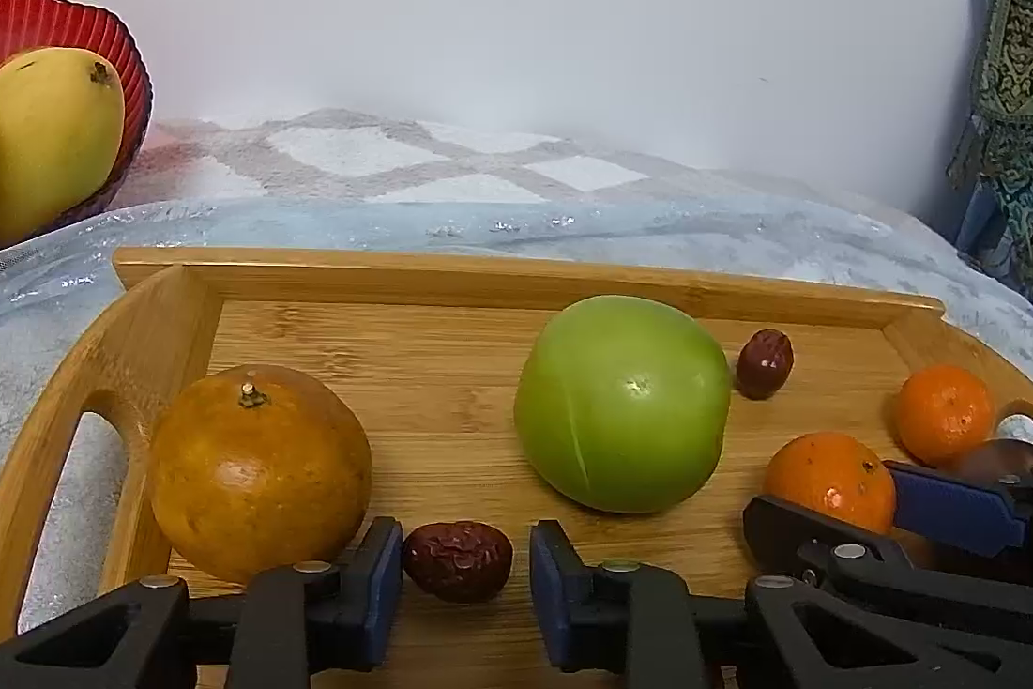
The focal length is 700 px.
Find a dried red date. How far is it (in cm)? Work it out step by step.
Location: (458, 559)
Endpoints: (457, 521), (457, 604)
Apparent size = 604 - 521 = 83 px
Real size ≈ 2.0 cm
Depth = focal length × real size / apparent size = 700 × 2.0 / 83 = 16.9 cm
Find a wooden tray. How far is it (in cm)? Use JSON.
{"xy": [165, 329], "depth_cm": 21.1}
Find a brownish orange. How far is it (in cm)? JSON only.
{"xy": [261, 472], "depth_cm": 14.2}
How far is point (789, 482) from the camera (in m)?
0.177
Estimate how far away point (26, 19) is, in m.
0.314
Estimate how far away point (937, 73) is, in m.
0.540
